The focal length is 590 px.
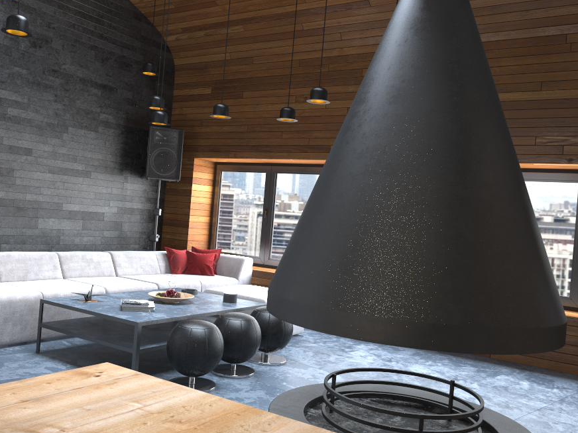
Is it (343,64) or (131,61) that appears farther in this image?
(131,61)

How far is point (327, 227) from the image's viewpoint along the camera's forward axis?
219 cm

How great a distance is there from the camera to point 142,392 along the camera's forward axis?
1.61 meters

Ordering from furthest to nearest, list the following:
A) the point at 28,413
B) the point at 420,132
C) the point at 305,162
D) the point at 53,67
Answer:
the point at 305,162
the point at 53,67
the point at 420,132
the point at 28,413

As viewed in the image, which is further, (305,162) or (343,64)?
(305,162)

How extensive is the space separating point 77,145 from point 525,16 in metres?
5.17

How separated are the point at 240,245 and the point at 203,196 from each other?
880 mm

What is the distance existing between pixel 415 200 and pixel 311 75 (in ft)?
17.7

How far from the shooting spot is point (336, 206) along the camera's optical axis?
2.20 meters

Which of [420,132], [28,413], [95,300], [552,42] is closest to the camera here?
[28,413]

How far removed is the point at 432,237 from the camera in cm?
200

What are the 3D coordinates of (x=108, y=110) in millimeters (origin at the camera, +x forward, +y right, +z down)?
(7455, -2310, -1360)

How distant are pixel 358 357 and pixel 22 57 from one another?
4.80 metres

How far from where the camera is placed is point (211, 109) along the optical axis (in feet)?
26.3

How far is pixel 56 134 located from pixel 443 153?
580cm

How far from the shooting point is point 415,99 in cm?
220

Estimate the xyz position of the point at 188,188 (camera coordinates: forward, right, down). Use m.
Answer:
(8.18, -1.40, -0.39)

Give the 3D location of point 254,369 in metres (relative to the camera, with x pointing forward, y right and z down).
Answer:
(4.62, -0.27, 1.21)

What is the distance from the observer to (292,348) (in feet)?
18.3

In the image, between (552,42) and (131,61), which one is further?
(131,61)

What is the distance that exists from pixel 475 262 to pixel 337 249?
47 cm

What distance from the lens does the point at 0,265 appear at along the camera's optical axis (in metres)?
5.35

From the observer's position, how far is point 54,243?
6.91 metres
